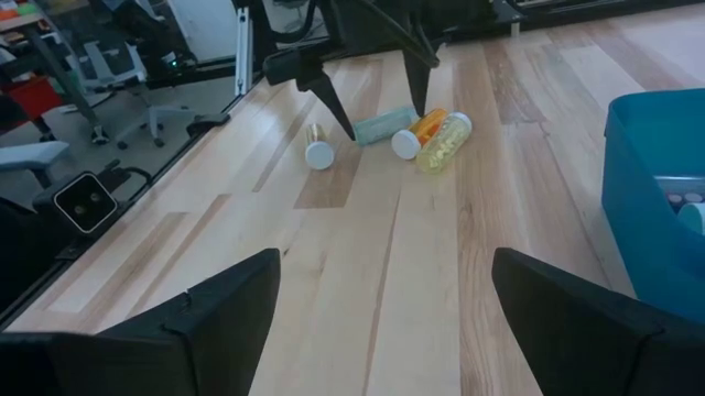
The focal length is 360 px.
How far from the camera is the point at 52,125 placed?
10.323 ft

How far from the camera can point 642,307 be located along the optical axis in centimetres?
6.7

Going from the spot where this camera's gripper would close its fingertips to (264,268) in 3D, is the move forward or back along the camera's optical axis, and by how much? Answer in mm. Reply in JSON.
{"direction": "back", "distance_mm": 19}

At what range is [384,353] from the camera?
187 mm

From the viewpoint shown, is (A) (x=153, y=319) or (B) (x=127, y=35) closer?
(A) (x=153, y=319)

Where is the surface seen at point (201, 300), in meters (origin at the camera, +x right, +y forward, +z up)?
(-0.030, 0.070, -0.020)

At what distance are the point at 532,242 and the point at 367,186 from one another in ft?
0.448

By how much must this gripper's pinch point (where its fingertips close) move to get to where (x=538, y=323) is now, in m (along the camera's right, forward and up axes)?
(0.033, -0.026, -0.011)

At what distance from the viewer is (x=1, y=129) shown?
2.464 metres

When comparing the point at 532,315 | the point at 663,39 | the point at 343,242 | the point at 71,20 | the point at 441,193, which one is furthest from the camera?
the point at 71,20

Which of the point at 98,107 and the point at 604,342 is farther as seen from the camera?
the point at 98,107

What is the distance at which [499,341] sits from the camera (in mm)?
179

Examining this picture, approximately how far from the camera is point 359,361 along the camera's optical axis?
187mm

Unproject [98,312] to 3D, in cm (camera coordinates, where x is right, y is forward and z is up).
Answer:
(-18.4, 25.6, -8.2)

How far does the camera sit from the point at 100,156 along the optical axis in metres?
2.516

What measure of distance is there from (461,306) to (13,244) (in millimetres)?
370

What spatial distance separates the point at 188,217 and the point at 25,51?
3.334m

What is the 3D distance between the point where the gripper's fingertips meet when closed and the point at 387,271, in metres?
0.124

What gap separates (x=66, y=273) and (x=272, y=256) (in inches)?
11.89

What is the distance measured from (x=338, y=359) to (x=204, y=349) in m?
0.140

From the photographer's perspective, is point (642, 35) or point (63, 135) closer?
point (642, 35)

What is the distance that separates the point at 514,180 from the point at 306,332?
0.614ft

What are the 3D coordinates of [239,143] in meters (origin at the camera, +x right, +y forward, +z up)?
(-0.138, 0.432, 0.068)

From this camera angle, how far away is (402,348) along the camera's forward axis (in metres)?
0.187

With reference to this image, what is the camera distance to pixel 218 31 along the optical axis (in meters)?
3.311

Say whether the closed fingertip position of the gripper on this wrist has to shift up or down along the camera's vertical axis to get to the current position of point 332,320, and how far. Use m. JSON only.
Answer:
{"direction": "down", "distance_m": 0.052}

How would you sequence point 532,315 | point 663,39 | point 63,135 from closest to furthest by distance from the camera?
1. point 532,315
2. point 663,39
3. point 63,135
